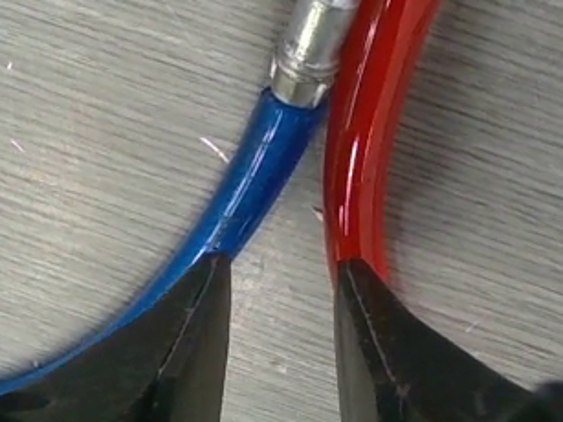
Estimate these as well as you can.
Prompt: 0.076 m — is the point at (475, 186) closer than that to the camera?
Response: no

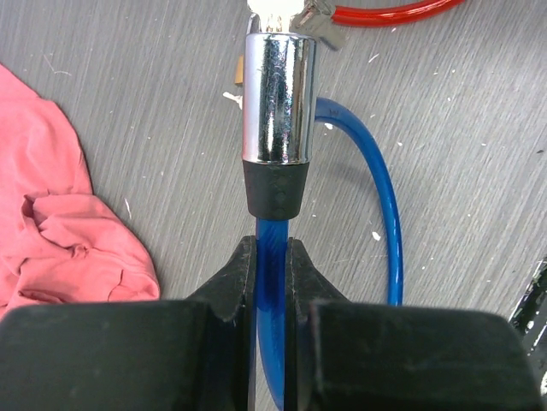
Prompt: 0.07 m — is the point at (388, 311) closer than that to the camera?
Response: yes

